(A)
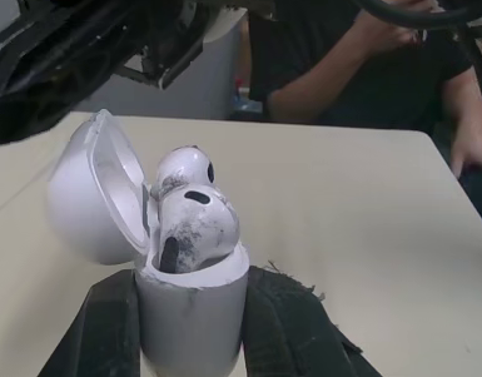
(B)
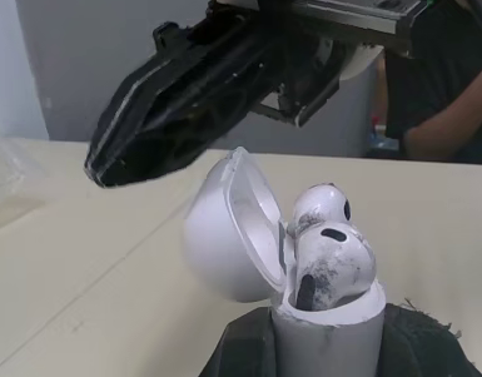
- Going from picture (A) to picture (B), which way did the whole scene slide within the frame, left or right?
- right
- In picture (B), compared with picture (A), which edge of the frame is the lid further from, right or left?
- left
